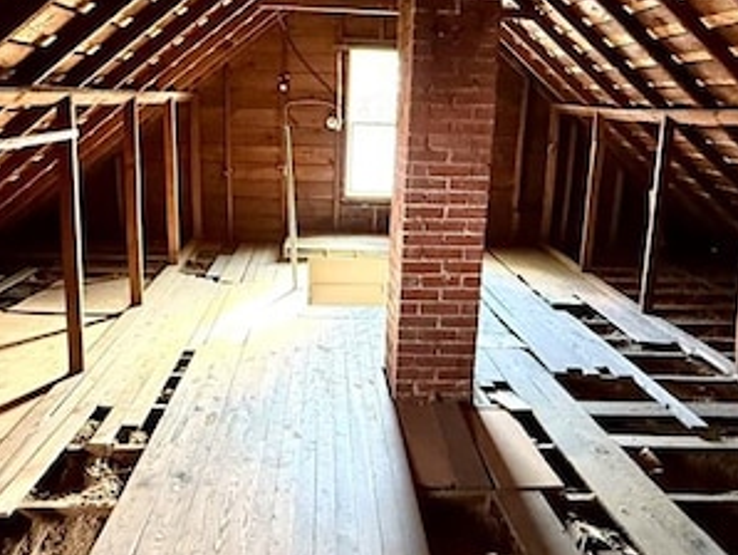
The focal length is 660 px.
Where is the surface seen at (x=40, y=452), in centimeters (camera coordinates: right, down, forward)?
(-154, 80, 310)

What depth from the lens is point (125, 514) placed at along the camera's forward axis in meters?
2.63

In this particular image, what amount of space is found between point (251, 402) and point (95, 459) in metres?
0.81

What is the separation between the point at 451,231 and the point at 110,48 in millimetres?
2245

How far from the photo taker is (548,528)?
2628 mm

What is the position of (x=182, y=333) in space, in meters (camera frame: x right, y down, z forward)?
(-1.32, 0.38, 4.66)

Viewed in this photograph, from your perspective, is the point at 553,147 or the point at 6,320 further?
the point at 553,147

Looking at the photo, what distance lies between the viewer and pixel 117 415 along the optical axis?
3.45 m

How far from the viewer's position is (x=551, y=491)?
288 centimetres

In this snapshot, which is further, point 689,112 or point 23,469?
point 689,112

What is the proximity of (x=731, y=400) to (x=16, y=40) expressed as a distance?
425cm

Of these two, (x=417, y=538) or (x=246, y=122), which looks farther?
(x=246, y=122)

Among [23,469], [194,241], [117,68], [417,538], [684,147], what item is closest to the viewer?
[417,538]

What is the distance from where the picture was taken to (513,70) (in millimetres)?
7753

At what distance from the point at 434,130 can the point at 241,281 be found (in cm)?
339

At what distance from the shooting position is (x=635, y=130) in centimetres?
658

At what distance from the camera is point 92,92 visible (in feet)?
13.0

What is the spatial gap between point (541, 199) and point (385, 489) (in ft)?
19.4

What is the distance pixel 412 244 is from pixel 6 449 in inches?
85.8

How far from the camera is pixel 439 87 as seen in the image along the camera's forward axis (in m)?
3.06

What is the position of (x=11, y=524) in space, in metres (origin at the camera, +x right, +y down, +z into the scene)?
(-1.45, 0.99, 2.70)

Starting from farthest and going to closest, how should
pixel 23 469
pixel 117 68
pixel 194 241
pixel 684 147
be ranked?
1. pixel 194 241
2. pixel 684 147
3. pixel 117 68
4. pixel 23 469

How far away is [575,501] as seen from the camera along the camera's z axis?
9.45ft
